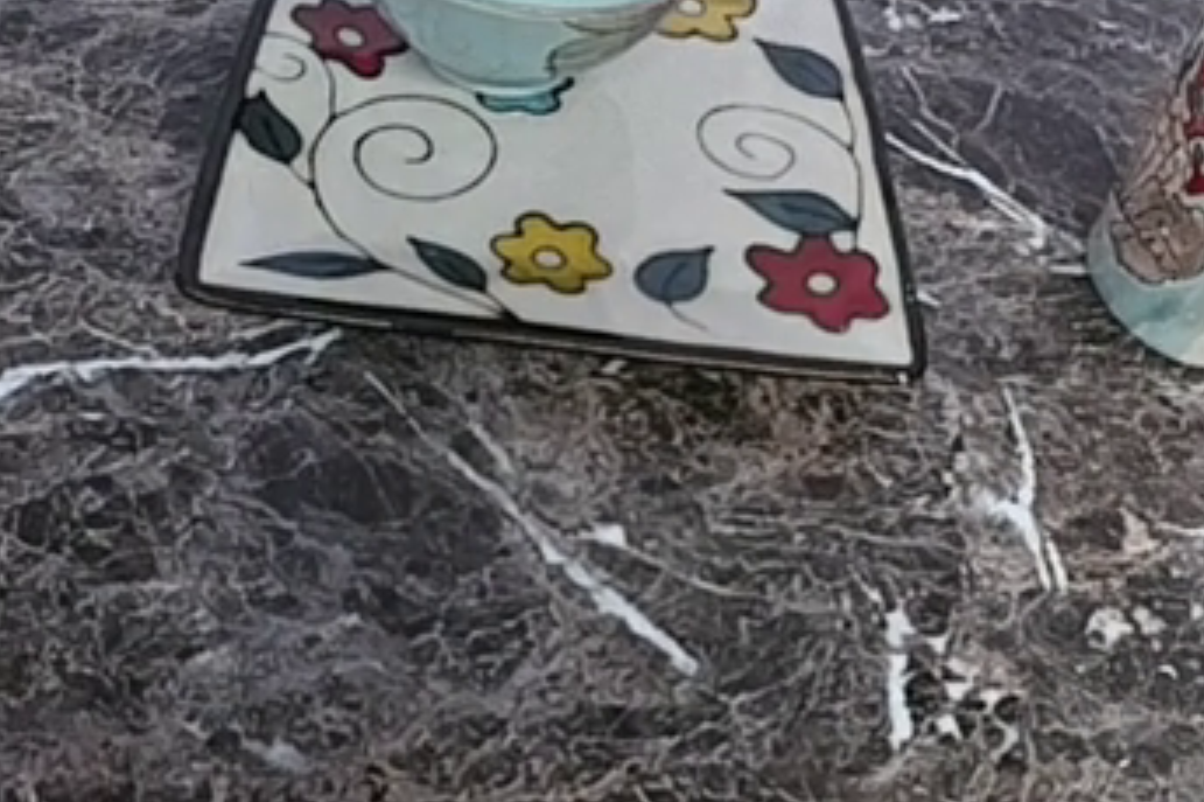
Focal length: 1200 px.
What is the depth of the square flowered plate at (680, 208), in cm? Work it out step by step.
Physical span ≈ 21.0 cm
Edge pixels: (228, 93), (887, 181)
Span in the image = √((887 - 228)² + (181 - 93)²) = 665 px
Depth = focal length × physical span / span in the image = 1200 × 21.0 / 665 = 37.9 cm
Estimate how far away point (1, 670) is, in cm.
24.6
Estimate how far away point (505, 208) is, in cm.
35.3
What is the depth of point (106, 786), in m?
0.237
